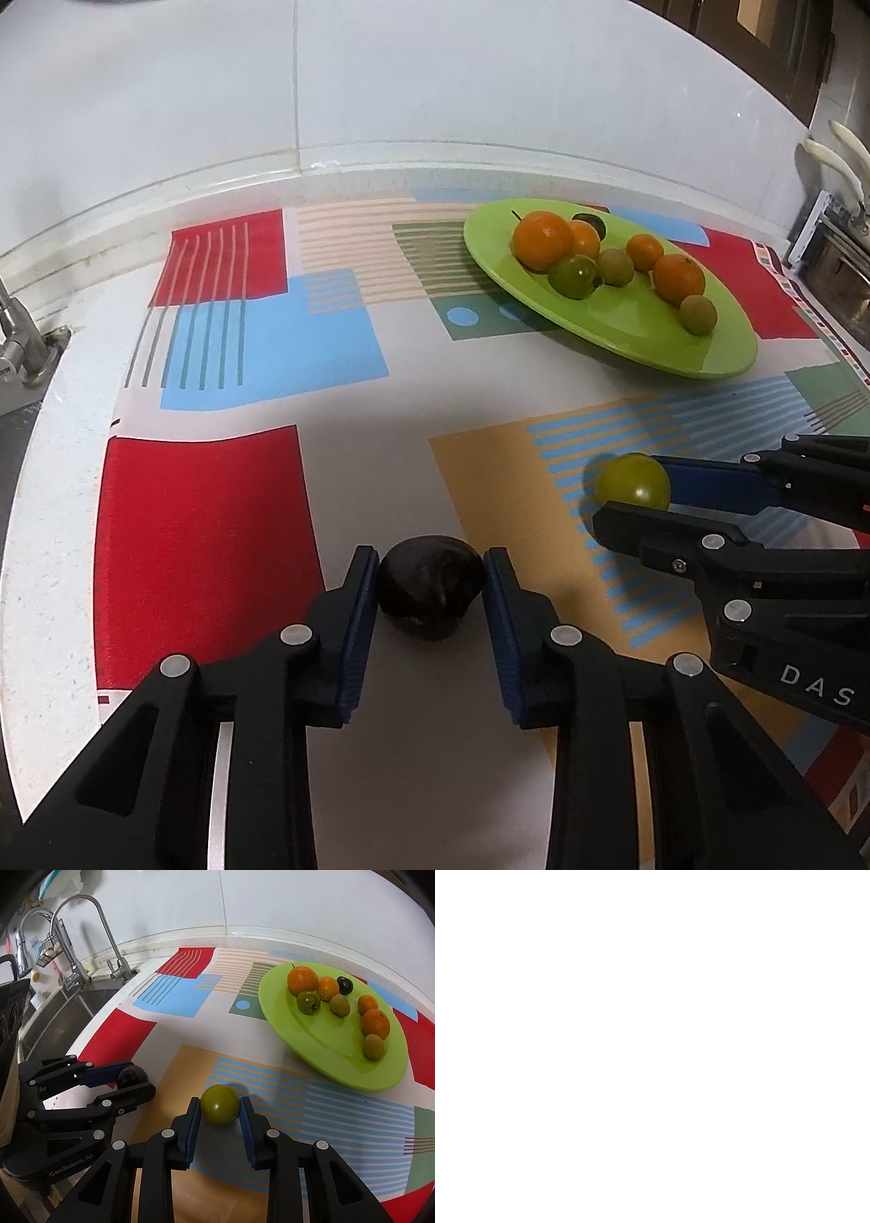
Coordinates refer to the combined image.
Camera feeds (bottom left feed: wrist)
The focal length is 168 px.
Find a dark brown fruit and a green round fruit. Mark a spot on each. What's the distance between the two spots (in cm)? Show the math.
Dark brown fruit: pixel (130, 1077), depth ≈ 12.6 cm
Green round fruit: pixel (220, 1106), depth ≈ 10.6 cm
Offset across the image ≈ 7.7 cm
Depth offset = 12.6 - 10.6 = 2.0 cm
Straight-line distance = √(offset across the image² + depth offset²) = √(7.7² + 2.0²) = 8.0 cm
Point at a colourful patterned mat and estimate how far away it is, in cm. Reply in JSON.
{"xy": [174, 997], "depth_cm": 21.8}
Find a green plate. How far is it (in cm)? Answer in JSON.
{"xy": [321, 1044], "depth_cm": 14.2}
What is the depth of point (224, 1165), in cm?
10.3
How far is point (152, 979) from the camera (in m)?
0.24
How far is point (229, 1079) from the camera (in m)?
0.14
